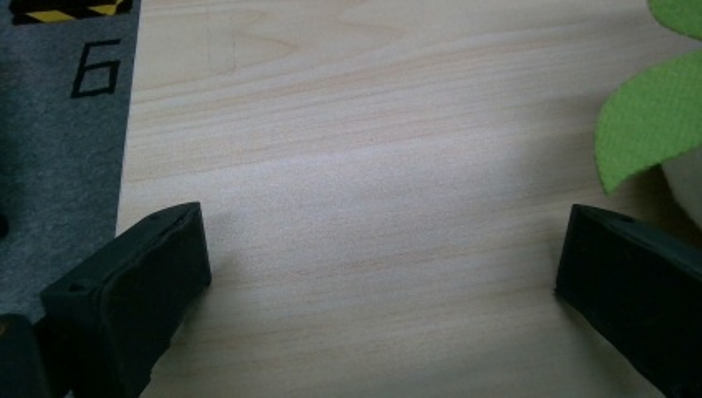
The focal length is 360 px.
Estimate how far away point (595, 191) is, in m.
0.11
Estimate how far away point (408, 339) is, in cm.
8.9
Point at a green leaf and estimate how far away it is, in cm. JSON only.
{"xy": [649, 121], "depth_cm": 7.1}
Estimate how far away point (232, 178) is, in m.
0.11
